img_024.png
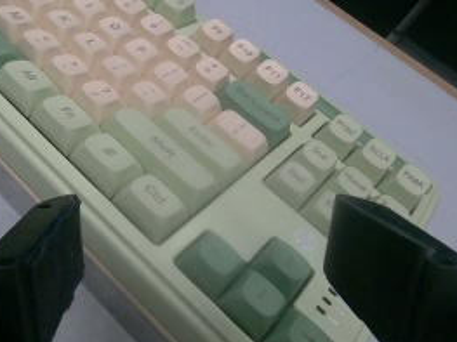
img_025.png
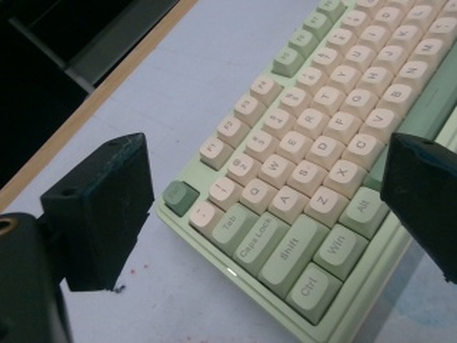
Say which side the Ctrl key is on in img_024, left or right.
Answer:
Left
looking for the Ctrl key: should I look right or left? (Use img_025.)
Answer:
Right
